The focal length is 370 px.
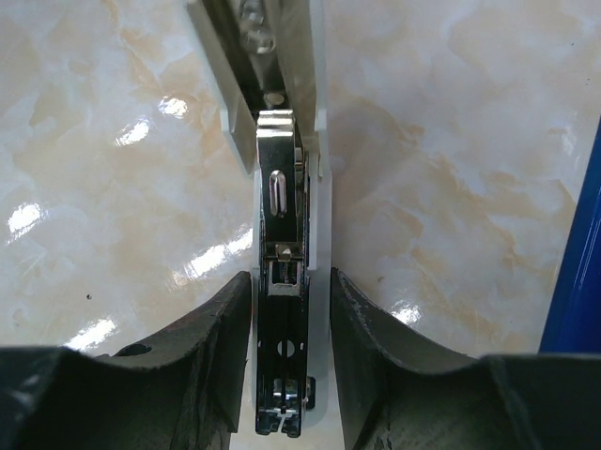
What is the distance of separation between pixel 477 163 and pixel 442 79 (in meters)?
0.04

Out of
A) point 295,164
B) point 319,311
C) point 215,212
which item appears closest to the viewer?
point 295,164

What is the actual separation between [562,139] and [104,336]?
208 millimetres

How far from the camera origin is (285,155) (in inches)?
3.89

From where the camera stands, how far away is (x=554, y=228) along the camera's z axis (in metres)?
0.14

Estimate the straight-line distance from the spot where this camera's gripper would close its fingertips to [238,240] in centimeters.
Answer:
2.8

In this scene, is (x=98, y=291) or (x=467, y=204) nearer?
(x=467, y=204)

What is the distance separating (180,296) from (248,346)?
0.158 feet

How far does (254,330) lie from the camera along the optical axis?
12.7cm

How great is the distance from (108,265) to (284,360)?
9.4 centimetres

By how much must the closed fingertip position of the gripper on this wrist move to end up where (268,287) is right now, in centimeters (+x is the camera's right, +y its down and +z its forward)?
(-0.7, -0.1, -2.9)

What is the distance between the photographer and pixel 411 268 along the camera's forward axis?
14.9cm

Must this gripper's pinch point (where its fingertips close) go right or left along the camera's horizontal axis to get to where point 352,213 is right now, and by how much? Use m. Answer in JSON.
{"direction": "right", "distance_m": 0.025}

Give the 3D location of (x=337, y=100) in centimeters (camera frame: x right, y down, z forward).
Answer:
(1.5, -5.0, 14.4)

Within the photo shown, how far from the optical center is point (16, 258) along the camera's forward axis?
0.17 meters

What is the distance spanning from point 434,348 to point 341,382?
0.04 m

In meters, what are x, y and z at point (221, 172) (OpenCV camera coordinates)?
(-0.033, -0.023, 0.152)

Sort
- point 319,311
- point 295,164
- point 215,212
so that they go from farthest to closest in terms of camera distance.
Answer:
point 215,212 → point 319,311 → point 295,164

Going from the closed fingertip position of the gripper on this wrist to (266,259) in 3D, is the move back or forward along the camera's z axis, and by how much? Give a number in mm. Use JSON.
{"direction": "back", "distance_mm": 33}

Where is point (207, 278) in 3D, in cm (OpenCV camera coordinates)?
(-4.0, 2.2, 15.8)

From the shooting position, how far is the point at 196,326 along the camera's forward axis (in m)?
0.09

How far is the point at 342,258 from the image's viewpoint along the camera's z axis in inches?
5.95

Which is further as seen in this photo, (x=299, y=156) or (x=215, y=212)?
(x=215, y=212)

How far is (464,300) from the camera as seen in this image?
148 millimetres

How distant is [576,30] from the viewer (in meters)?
0.13

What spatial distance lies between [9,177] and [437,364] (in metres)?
0.19
